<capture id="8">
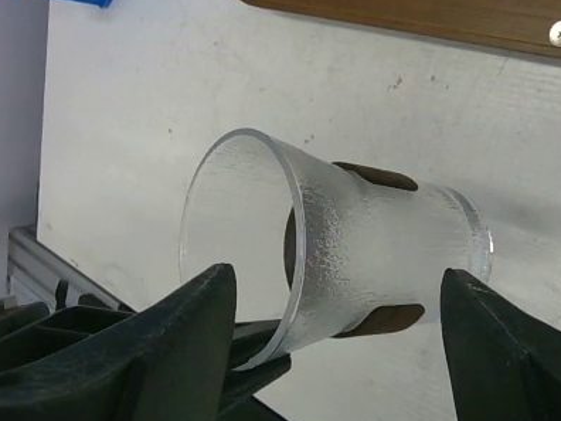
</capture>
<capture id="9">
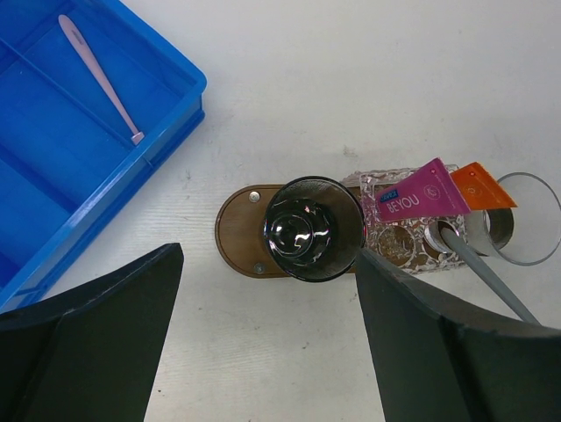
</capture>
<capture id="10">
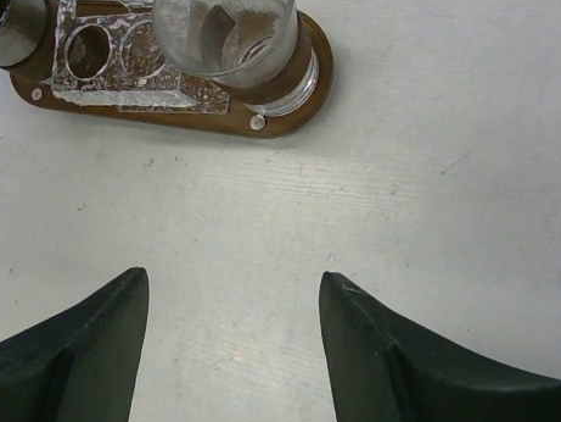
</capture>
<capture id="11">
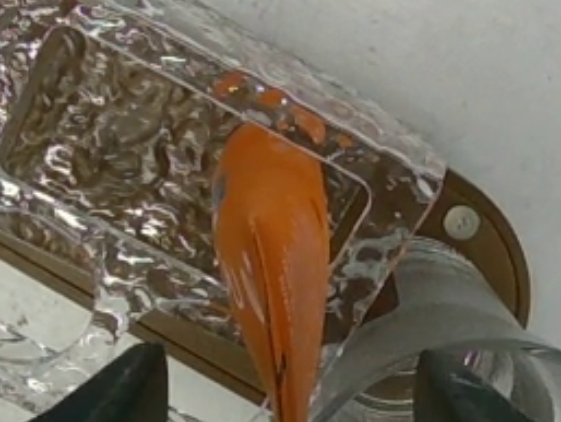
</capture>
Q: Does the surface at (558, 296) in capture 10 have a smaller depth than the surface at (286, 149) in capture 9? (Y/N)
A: Y
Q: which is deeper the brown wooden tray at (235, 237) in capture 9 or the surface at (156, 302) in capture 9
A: brown wooden tray at (235, 237) in capture 9
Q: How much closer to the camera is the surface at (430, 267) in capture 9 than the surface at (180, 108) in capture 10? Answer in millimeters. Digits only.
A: 62
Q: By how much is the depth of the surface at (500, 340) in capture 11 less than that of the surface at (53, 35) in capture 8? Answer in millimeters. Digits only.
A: 485
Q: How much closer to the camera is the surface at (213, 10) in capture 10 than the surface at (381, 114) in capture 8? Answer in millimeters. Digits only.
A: 50
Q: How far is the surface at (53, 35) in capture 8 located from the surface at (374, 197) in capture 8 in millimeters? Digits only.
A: 562
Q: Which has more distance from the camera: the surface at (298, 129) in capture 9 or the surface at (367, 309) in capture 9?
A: surface at (298, 129) in capture 9
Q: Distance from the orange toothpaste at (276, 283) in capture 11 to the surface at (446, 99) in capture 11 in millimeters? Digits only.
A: 181
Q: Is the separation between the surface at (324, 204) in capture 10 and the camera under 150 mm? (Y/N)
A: N
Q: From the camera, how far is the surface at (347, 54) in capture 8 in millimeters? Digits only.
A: 366
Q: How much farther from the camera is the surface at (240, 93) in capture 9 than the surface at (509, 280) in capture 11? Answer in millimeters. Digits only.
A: 127
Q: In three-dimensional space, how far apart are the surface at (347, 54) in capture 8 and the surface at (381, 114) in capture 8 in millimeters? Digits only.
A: 49
